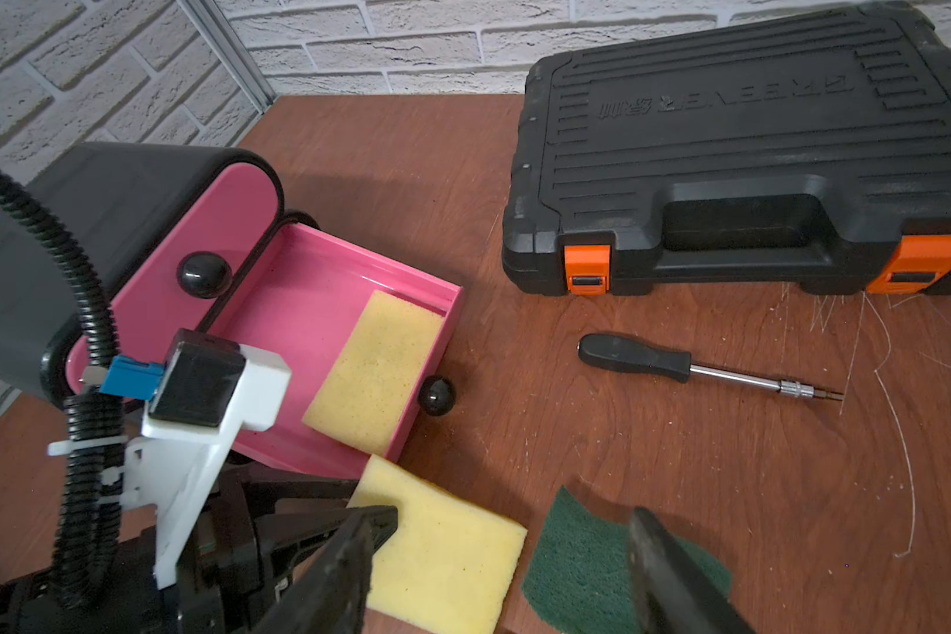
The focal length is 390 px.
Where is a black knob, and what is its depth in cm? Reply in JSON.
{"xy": [203, 272], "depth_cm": 26.6}
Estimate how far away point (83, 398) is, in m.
0.141
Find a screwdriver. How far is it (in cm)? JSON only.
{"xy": [612, 352], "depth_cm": 31.5}
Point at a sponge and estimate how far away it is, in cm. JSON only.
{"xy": [359, 404], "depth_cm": 31.4}
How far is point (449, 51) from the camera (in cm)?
54.9
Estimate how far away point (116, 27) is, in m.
0.586
